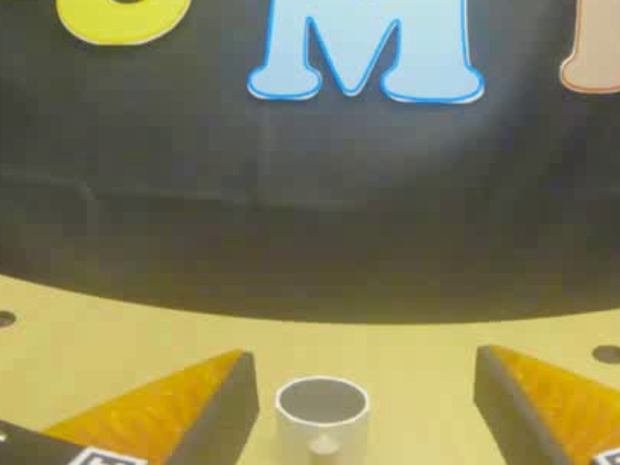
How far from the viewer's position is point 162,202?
761 mm

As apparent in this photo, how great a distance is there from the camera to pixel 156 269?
2.614 feet

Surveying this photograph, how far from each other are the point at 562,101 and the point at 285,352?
0.57 metres

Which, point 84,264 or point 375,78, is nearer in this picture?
point 375,78

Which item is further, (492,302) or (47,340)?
(492,302)

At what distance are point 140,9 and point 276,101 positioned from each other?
0.29m

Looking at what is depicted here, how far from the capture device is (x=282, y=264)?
770 mm

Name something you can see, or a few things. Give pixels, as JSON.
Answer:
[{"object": "cup", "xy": [323, 423]}]

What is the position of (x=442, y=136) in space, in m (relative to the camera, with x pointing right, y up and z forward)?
(0.194, 0.156, 0.681)

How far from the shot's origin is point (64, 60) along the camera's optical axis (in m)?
0.71

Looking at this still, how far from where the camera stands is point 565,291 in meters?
0.74

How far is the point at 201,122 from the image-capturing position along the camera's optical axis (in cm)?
71.9

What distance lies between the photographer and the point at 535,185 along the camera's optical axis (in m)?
0.69

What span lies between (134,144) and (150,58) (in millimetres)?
156

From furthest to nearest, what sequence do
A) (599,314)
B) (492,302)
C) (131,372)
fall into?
1. (492,302)
2. (599,314)
3. (131,372)

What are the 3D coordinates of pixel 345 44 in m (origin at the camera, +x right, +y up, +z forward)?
(0.048, 0.305, 0.656)

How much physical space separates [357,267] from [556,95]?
0.43 metres

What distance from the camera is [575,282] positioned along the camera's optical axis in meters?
0.74
